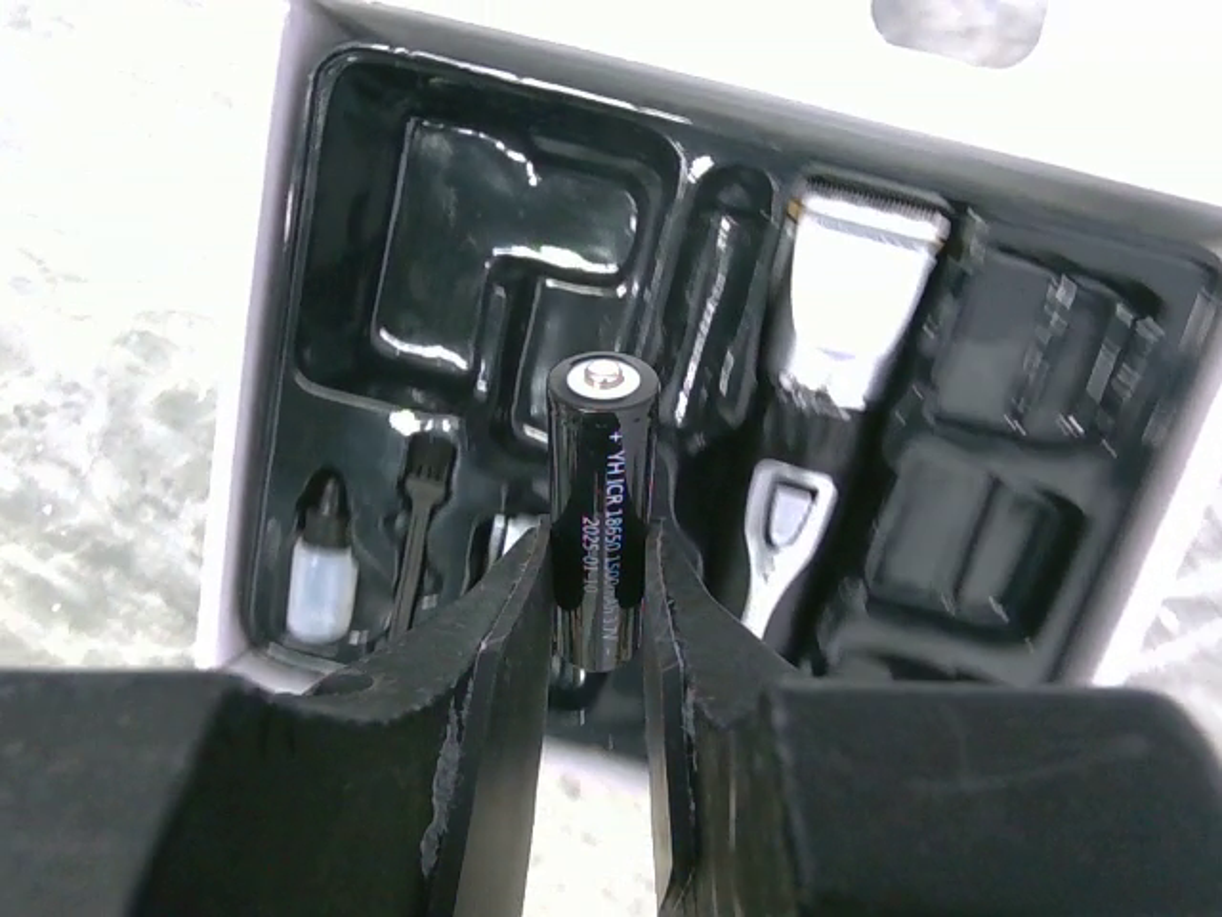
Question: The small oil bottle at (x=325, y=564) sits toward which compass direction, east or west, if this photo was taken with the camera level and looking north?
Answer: west

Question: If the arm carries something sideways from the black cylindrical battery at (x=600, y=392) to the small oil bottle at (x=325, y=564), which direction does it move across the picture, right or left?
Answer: left

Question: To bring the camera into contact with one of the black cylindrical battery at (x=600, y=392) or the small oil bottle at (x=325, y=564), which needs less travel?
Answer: the black cylindrical battery

